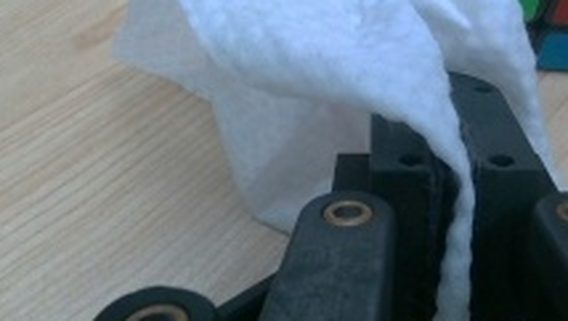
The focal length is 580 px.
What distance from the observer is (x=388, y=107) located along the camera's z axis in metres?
0.08

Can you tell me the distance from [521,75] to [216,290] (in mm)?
80

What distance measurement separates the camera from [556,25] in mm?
126

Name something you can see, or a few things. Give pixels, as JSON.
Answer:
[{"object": "crumpled white wipe", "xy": [319, 38]}]

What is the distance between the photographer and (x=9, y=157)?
0.515ft

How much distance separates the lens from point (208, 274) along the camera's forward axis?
0.14 m

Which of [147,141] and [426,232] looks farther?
[147,141]

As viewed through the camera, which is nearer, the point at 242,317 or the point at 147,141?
the point at 242,317

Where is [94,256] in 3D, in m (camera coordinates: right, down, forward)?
(-0.042, 0.021, 0.142)

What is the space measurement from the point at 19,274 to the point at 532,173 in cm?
11.7

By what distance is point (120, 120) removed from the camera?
15.7cm

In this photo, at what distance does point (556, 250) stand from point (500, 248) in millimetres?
15

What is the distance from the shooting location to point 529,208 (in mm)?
74

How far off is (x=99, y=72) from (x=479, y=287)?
0.12 m

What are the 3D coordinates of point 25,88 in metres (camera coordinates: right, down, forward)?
(-0.068, -0.020, 0.166)

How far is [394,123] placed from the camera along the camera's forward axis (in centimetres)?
8.7

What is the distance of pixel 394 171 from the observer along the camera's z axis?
0.08 meters

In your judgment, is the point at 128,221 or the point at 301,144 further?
the point at 128,221
